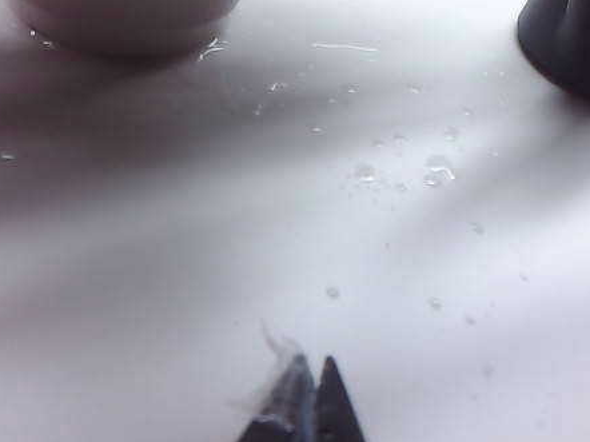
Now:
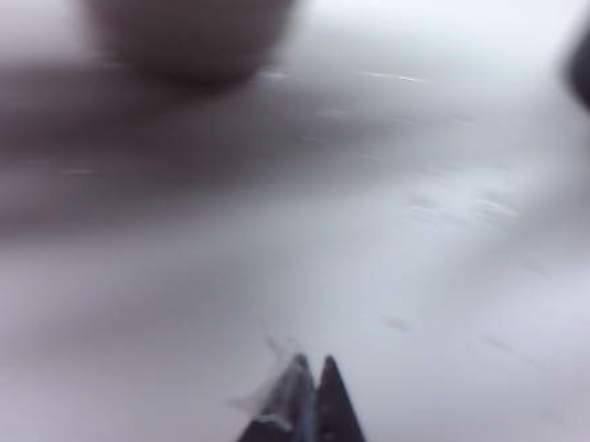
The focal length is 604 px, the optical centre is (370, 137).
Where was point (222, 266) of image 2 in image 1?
[160, 244]
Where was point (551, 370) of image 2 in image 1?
[496, 332]
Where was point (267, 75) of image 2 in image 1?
[211, 48]
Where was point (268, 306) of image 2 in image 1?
[208, 283]
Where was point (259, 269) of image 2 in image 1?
[199, 245]
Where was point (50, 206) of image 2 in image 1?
out of view
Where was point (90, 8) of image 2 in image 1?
out of view
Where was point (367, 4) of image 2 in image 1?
out of view
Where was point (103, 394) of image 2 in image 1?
[33, 378]
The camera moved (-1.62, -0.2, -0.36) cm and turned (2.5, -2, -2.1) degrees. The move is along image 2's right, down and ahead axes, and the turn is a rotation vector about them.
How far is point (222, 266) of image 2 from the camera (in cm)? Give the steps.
Match in image 1: (160, 244)
Lens distortion: small
With the camera's turn undone = (160, 244) rotated by (-2.5, 2, 2.1) degrees = (177, 263)
Shift in x = 177 - 222 = -45 px
Pixels from centre = 177 - 370 = -193 px
Depth = (focal length * move right - pixels from centre * move ahead) / shift = (604 * (-1.62) - (-193) * (-0.36)) / (-45) = (-978.48 - 69.48) / (-45) = -1047.96 / (-45) = 23.3 cm
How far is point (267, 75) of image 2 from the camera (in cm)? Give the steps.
Match in image 1: (211, 48)
Lens distortion: small
With the camera's turn undone = (211, 48) rotated by (-2.5, 2, 2.1) degrees = (237, 70)
Shift in x = 237 - 267 = -30 px
Pixels from centre = 237 - 370 = -133 px
Depth = (focal length * move right - pixels from centre * move ahead) / shift = (604 * (-1.62) - (-133) * (-0.36)) / (-30) = (-978.48 - 47.88) / (-30) = -1026.36 / (-30) = 34.2 cm
